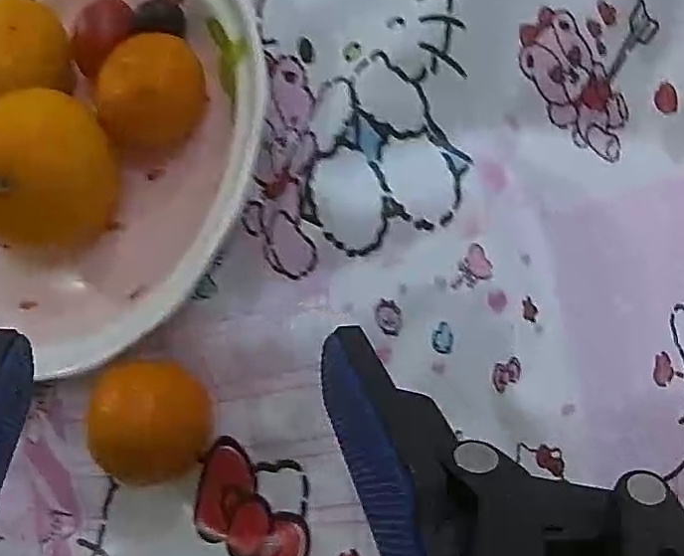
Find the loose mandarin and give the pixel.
149,422
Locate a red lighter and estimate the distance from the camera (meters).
Not in view.
